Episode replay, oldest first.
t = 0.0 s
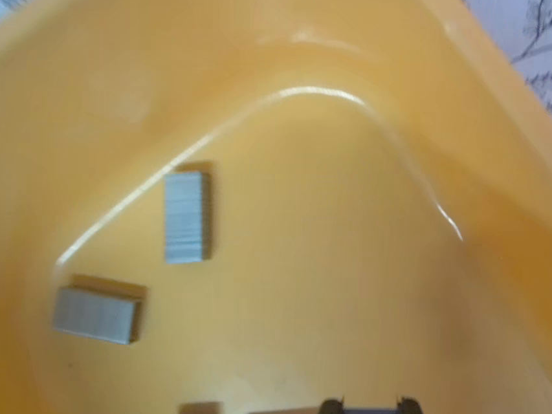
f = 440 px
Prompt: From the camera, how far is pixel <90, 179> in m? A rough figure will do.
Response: 0.15 meters

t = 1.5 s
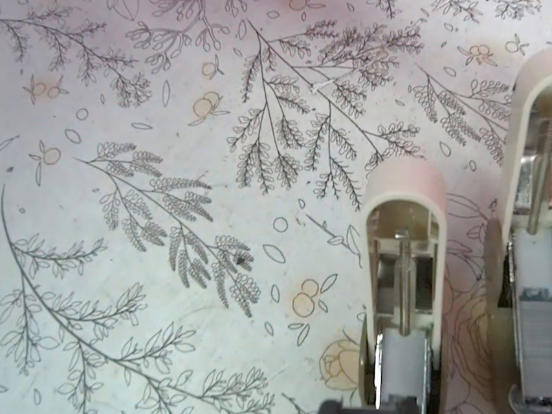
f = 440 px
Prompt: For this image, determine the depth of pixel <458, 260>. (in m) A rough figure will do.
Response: 0.16 meters

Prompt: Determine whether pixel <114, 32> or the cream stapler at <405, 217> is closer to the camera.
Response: The cream stapler at <405, 217>

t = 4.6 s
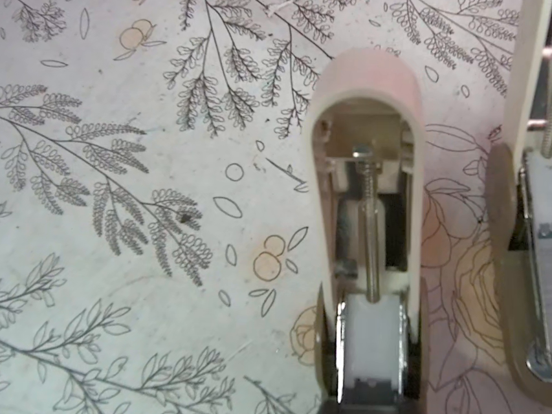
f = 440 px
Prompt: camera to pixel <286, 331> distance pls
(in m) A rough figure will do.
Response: 0.13 meters

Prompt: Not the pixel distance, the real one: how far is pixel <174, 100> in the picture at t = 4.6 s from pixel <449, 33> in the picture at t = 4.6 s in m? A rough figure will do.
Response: 0.10 meters

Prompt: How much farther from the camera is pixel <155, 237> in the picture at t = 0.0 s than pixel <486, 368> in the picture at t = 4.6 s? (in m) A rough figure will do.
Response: 0.04 meters

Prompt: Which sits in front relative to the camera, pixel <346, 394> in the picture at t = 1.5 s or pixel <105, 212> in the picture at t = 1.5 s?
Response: Pixel <346, 394> in the picture at t = 1.5 s

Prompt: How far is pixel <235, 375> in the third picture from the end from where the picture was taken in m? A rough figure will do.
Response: 0.15 meters

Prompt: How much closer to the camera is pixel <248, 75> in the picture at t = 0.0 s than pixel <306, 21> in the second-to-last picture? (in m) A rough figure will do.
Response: 0.08 meters

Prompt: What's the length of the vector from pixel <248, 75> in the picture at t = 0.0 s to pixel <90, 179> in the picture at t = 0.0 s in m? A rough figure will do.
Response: 0.06 meters

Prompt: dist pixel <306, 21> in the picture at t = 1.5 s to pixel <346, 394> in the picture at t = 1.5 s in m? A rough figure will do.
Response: 0.16 meters

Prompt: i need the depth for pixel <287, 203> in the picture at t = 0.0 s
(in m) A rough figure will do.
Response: 0.14 meters

